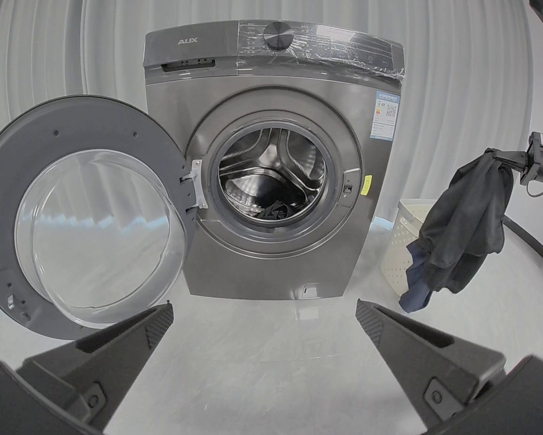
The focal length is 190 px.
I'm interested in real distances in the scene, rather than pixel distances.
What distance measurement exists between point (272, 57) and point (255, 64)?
0.120 feet

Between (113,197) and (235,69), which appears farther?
(235,69)

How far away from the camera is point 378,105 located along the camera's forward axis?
1.212ft

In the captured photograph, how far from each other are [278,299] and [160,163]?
1.968ft

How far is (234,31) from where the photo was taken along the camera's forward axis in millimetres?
283

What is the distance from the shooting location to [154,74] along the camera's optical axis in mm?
312

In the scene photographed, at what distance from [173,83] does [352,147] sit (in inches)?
16.99

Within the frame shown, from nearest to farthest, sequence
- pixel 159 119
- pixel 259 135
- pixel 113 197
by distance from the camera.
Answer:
pixel 113 197, pixel 159 119, pixel 259 135

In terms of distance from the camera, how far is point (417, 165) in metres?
1.022

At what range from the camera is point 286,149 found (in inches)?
27.49

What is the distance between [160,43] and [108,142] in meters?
0.253

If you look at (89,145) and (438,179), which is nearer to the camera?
(89,145)

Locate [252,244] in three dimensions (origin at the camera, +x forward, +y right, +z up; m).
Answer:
(0.565, -0.054, -0.080)

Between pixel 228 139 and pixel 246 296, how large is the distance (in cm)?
54.2

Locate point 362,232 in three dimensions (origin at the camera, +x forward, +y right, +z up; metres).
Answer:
(0.553, 0.271, -0.046)

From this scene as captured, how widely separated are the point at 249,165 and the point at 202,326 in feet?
2.020

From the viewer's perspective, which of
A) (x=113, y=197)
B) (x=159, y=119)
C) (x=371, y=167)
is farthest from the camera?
(x=371, y=167)

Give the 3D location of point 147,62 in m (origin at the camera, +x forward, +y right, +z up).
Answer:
(0.287, -0.258, 0.326)

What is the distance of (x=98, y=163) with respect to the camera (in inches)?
8.67

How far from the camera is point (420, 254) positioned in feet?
1.843

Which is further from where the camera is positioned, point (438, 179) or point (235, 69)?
point (438, 179)

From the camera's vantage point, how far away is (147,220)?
0.997ft

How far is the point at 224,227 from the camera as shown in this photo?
535 mm
